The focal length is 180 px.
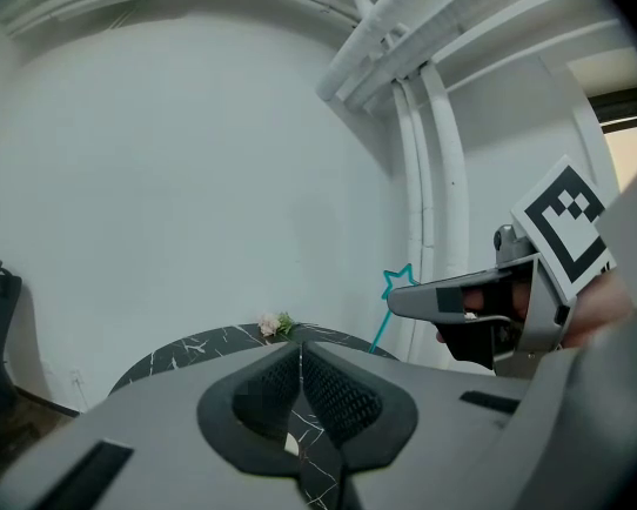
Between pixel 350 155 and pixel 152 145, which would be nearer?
pixel 152 145

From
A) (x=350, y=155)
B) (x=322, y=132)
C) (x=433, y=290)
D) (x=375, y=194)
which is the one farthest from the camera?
(x=375, y=194)

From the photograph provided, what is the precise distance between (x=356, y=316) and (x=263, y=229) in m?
0.748

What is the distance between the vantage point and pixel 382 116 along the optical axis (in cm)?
117.1

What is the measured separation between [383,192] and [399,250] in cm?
42.5

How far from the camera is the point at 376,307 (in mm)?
1143

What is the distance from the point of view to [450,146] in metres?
0.603

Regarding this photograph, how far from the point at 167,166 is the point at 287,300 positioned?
84.3cm

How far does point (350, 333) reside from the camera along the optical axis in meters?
1.047

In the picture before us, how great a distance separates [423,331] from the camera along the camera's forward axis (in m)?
0.733

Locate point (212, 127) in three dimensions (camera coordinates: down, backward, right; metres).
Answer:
(-0.615, -0.655, -0.493)

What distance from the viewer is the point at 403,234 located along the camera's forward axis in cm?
124.5

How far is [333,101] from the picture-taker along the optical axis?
972 mm

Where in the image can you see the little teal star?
[399, 275]

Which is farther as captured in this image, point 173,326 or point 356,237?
point 356,237

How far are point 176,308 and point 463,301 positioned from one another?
0.894 metres

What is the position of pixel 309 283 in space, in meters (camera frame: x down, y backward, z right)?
(0.148, -0.907, -0.044)

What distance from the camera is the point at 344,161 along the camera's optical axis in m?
1.006
